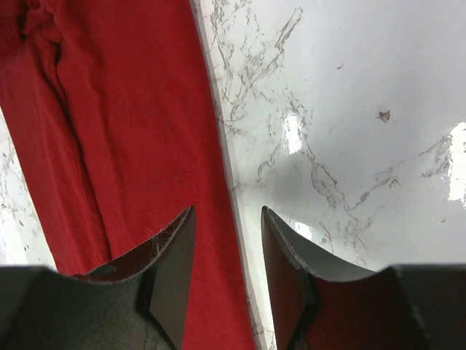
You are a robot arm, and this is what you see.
Prompt: what's the forward distance to the cloth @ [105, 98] from the fingertips along the approach axis
In cm, please.
Response: 8.8

Prompt: Estimate the left/right move needed to align the gripper with the cloth. In cm, please. Positive means right.
Response: -8.5

